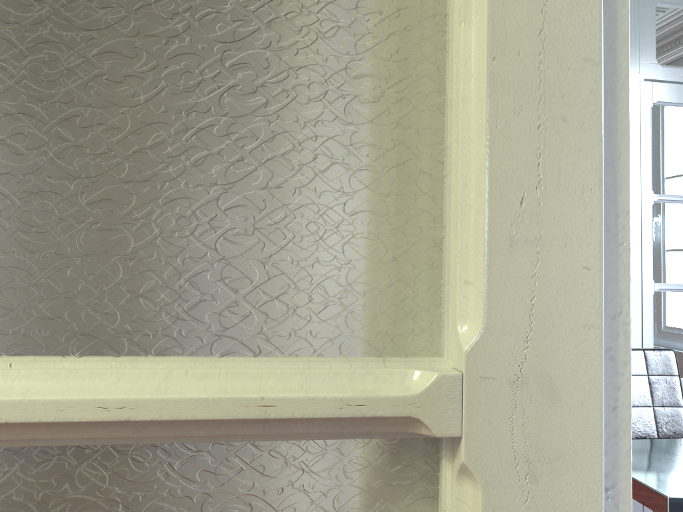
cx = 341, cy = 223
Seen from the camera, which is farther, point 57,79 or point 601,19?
point 601,19

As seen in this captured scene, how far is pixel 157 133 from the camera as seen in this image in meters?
0.29

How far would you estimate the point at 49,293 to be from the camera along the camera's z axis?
0.91ft

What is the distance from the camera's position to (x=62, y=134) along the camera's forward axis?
284 mm

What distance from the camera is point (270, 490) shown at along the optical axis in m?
0.29

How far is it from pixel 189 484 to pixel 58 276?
0.12 metres

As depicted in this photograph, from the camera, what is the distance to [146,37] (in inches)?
11.6

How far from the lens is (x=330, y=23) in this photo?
31cm

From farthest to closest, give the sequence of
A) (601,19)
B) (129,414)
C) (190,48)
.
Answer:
(601,19)
(190,48)
(129,414)

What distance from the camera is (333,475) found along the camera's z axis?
0.97 ft

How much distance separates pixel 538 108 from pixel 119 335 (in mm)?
241

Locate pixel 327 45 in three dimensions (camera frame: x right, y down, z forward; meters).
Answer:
(-0.01, -0.09, 0.31)

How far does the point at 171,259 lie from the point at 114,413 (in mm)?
74

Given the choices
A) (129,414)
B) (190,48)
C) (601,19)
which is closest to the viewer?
(129,414)

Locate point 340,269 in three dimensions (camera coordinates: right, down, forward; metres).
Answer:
(0.00, 0.02, 0.30)

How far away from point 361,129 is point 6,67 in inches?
6.9

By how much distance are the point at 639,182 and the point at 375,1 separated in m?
2.91

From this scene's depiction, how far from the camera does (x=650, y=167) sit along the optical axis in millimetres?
2862

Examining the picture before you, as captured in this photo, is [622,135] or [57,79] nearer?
[57,79]

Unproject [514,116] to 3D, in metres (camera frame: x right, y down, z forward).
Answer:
(0.09, -0.06, 0.31)

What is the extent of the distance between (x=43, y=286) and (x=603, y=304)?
0.95 feet

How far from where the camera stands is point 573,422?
30 cm
